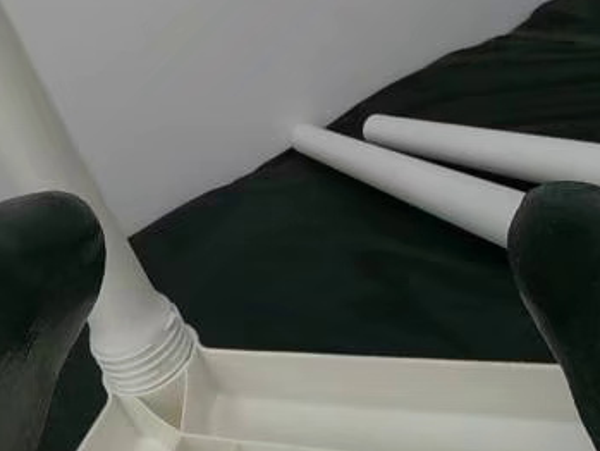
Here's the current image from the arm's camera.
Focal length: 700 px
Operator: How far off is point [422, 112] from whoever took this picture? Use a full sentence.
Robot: Seen from the camera, point [422, 112] lies at a depth of 66.6 centimeters.
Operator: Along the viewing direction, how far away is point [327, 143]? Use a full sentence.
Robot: Seen from the camera, point [327, 143] lies at a depth of 60.2 centimeters.
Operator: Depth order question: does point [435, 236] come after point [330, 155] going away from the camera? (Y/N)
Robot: N
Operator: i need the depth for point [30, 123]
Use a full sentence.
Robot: Seen from the camera, point [30, 123] lies at a depth of 25.7 centimeters.
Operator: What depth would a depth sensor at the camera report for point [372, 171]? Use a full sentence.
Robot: By my estimate, point [372, 171] is 53.7 centimeters from the camera.
